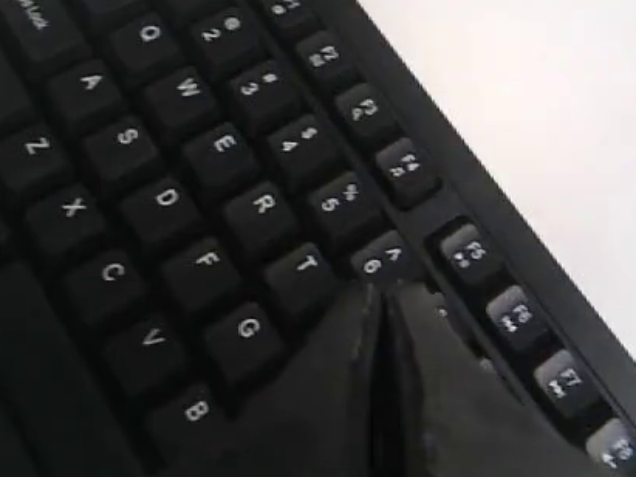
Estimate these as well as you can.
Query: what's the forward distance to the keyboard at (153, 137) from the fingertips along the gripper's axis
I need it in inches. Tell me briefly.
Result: 3.4 in more.
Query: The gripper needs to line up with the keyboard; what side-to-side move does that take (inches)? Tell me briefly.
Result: Best guess: 2.2 in to the left.
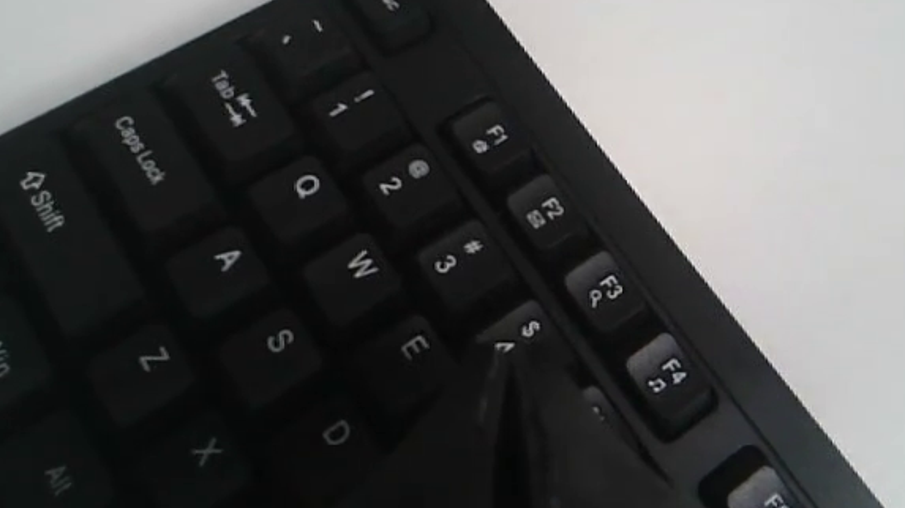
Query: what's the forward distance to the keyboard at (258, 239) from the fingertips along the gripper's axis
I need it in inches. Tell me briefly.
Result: 1.4 in more.
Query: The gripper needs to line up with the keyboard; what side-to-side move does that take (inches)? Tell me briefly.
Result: Best guess: 1.8 in to the left.
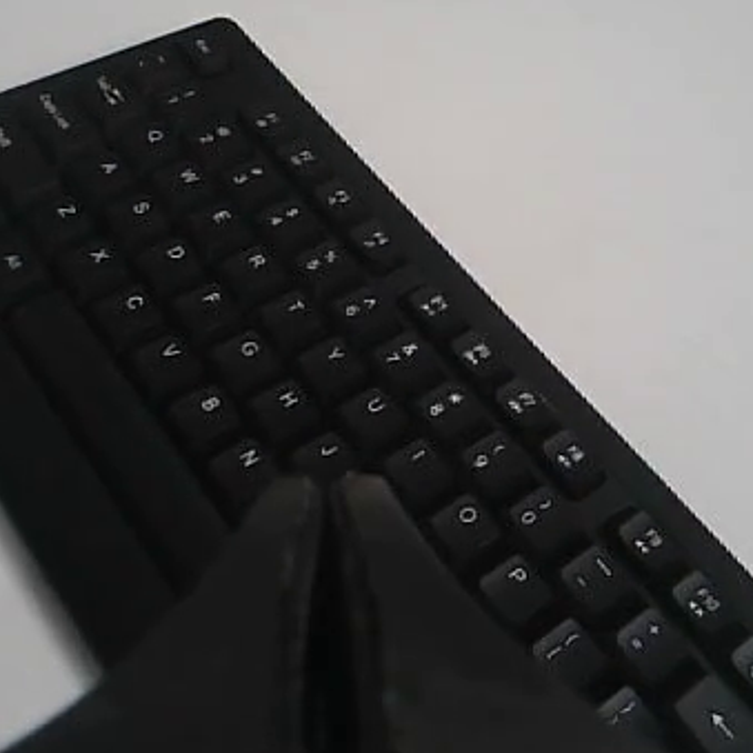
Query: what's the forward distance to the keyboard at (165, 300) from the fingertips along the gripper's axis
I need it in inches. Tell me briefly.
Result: 7.4 in more.
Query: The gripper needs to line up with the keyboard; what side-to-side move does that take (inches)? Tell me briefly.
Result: Best guess: 1.6 in to the left.
